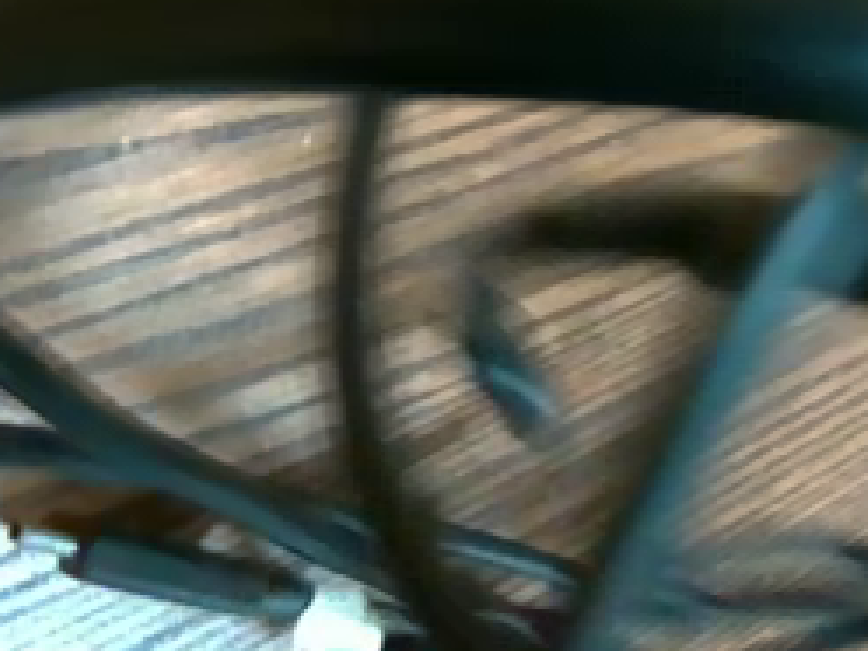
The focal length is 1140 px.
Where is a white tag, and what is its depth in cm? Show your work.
Pixel: (334, 635)
Endpoints: (292, 633), (383, 633)
Size in the image = 383 - 292 = 91 px
Actual size ~ 1.3 cm
Depth = focal length * actual size / size in the image = 1140 * 1.3 / 91 = 16.3 cm
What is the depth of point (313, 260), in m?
0.138
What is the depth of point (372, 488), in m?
0.151
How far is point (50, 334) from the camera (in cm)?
12.1
